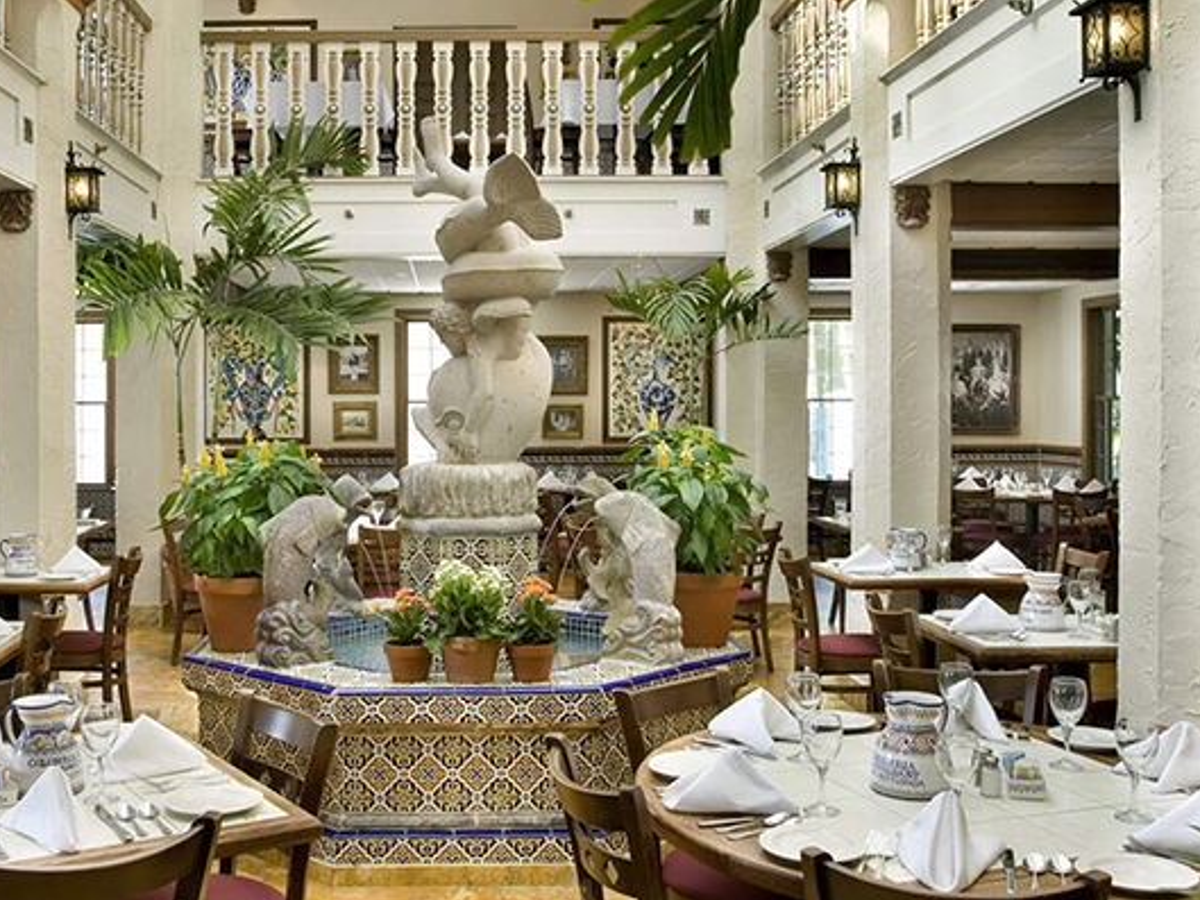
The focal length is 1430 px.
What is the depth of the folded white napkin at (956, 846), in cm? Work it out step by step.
Edge pixels: (898, 858), (960, 799)
Real size ≈ 14.7 cm
Size in the image = √((960 - 898)² + (858 - 799)²) = 86 px
Distance from the camera = focal length · real size / size in the image = 1430 · 14.7 / 86 = 244.4 cm
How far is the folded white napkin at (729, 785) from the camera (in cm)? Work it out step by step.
Edge pixels: (664, 802), (798, 804)
Real size ≈ 27.1 cm
Size in the image = √((798 - 664)² + (804 - 802)²) = 134 px
Distance from the camera = focal length · real size / size in the image = 1430 · 27.1 / 134 = 289.2 cm
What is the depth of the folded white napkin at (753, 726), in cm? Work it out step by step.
Edge pixels: (712, 737), (770, 691)
Real size ≈ 17.4 cm
Size in the image = √((770 - 712)² + (737 - 691)²) = 74 px
Distance from the camera = focal length · real size / size in the image = 1430 · 17.4 / 74 = 336.2 cm
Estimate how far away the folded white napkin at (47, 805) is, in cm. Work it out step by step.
Edge pixels: (53, 766), (53, 854)
Real size ≈ 17.0 cm
Size in the image = 854 - 766 = 88 px
Distance from the camera = focal length · real size / size in the image = 1430 · 17.0 / 88 = 276.2 cm
